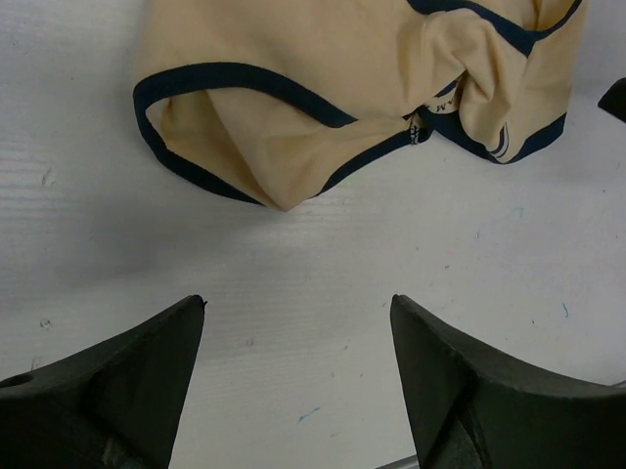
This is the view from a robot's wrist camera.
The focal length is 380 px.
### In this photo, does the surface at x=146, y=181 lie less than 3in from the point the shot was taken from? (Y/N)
N.

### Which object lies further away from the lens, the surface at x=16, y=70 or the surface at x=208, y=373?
The surface at x=208, y=373.

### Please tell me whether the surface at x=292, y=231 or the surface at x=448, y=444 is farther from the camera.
The surface at x=292, y=231.

